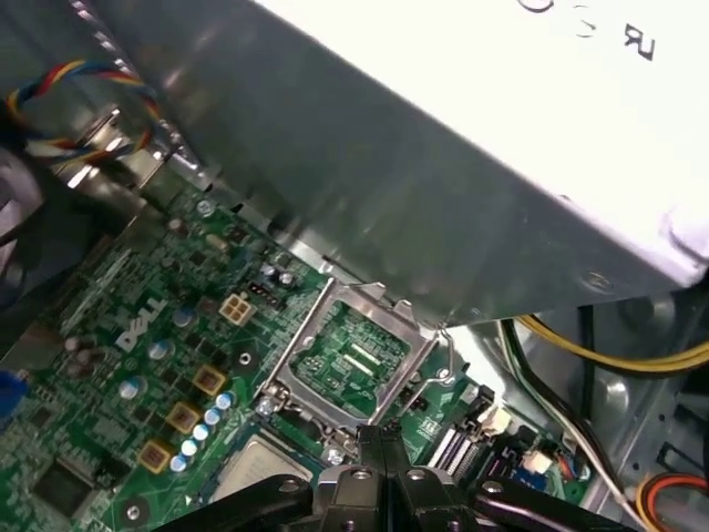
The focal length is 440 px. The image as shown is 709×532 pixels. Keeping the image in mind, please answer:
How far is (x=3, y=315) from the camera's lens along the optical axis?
135mm

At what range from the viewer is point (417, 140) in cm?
6.9

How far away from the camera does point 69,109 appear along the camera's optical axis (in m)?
0.146

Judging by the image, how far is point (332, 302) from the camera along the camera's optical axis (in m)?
0.177

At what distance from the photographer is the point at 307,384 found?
191mm

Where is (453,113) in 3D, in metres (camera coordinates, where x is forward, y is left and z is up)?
(0.062, -0.014, 0.022)

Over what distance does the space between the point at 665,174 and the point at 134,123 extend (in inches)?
6.84

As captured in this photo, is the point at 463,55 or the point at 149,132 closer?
the point at 463,55

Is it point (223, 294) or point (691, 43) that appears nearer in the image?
point (691, 43)

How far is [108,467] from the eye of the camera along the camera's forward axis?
7.03 inches

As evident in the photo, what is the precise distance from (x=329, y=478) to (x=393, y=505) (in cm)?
1.7

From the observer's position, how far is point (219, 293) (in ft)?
0.639

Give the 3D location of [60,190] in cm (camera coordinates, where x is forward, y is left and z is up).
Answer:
(12.3, 8.3, 2.3)

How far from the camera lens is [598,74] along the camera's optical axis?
64 mm

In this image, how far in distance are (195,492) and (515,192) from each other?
17.8 cm

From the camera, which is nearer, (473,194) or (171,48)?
(473,194)

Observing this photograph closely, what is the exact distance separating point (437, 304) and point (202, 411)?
0.350ft

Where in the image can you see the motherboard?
[133,366]

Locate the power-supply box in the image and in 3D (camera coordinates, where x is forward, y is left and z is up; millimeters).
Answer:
(465,167), at (68, -17, 16)
